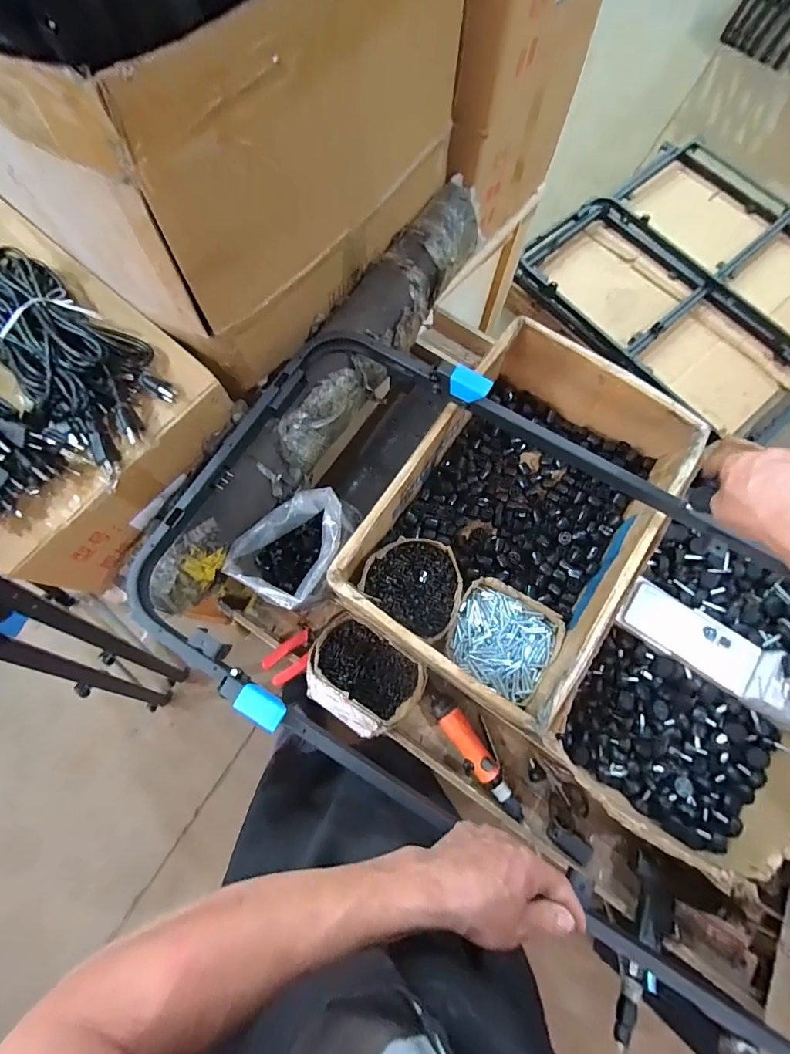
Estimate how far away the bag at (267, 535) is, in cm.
68.5
